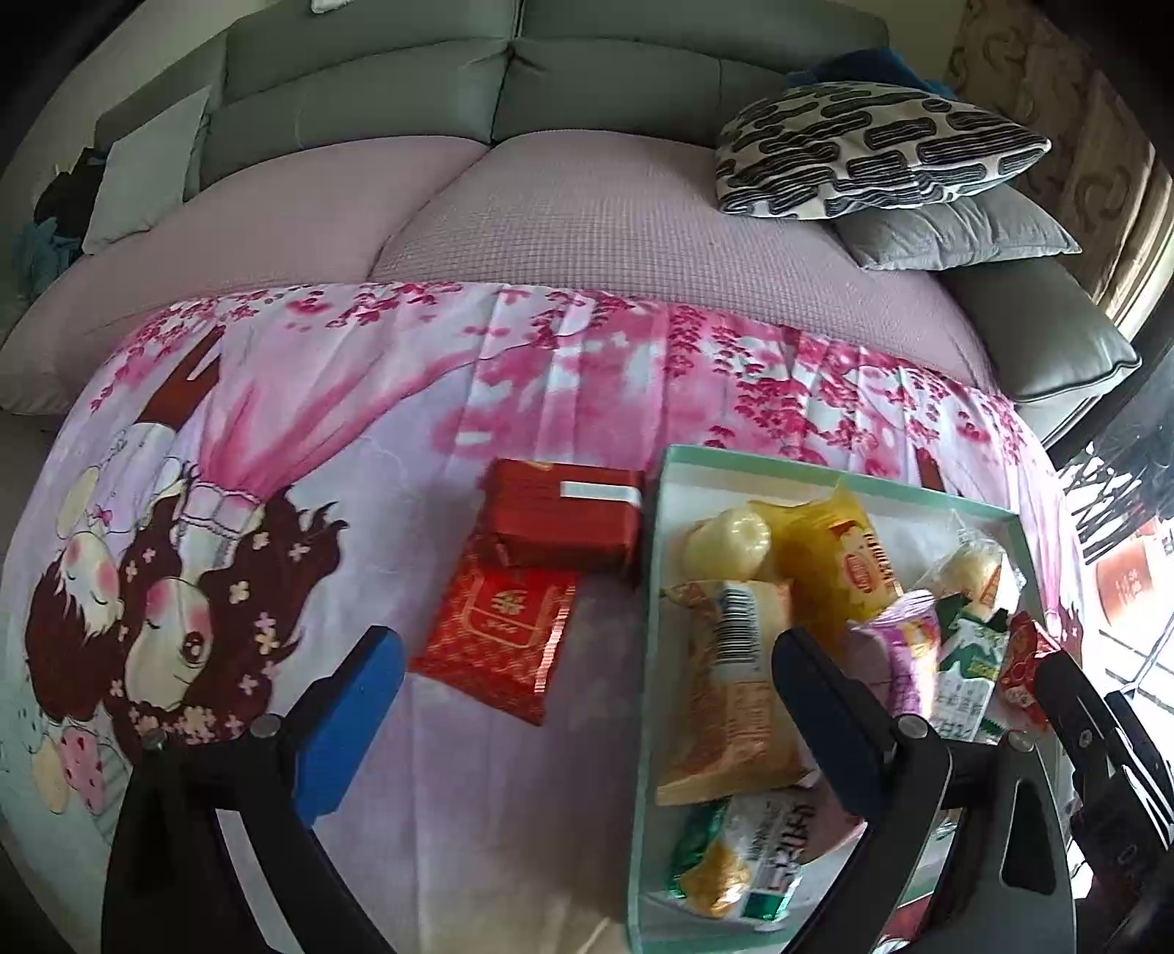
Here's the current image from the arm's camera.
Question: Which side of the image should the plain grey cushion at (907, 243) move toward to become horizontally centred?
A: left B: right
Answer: A

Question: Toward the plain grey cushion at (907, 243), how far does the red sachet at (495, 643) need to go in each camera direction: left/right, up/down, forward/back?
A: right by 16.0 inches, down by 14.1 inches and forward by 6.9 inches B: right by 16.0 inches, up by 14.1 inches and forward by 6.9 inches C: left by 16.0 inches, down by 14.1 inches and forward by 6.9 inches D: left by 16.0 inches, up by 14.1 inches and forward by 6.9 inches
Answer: B

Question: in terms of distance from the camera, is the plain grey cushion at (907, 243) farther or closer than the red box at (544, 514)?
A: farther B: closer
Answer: A

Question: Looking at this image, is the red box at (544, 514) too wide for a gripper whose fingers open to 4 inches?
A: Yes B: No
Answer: B

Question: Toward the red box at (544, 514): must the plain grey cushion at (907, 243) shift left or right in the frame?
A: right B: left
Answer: B

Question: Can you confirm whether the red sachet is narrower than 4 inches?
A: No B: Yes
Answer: B

